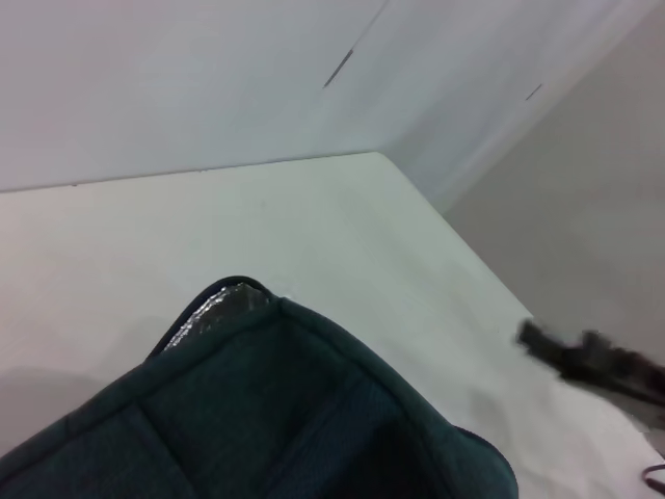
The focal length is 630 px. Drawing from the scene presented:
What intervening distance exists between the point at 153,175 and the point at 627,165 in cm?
116.0

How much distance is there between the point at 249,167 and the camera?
0.623 metres

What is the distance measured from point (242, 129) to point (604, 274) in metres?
1.136

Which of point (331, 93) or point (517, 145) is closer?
point (331, 93)

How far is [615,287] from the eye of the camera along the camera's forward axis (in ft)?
4.690

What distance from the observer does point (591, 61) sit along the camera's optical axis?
1.286m

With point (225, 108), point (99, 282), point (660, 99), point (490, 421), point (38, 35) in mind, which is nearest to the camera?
point (38, 35)

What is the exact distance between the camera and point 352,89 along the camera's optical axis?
635mm

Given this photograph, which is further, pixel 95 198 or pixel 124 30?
pixel 95 198

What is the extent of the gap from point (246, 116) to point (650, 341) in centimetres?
122.0

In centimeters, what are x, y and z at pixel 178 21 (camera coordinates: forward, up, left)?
(38.7, 14.0, 9.0)

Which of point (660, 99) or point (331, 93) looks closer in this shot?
point (331, 93)

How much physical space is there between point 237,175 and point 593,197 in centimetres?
105.8

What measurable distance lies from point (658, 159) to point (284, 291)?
1.106 m

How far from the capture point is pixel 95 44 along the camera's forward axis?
358 mm

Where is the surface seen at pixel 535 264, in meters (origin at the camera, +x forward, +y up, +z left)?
(1.509, -0.029, -0.497)

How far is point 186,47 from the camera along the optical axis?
41.1 centimetres

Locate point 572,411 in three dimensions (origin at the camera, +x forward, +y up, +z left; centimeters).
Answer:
(71.8, -17.9, -27.6)

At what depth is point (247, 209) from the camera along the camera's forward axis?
0.577 meters

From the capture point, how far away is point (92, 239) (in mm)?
438

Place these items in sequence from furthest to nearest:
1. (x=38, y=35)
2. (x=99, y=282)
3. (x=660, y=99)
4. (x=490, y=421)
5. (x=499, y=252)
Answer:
1. (x=499, y=252)
2. (x=660, y=99)
3. (x=490, y=421)
4. (x=99, y=282)
5. (x=38, y=35)

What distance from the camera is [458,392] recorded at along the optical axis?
0.599 m

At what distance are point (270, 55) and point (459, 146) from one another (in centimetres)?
70.4
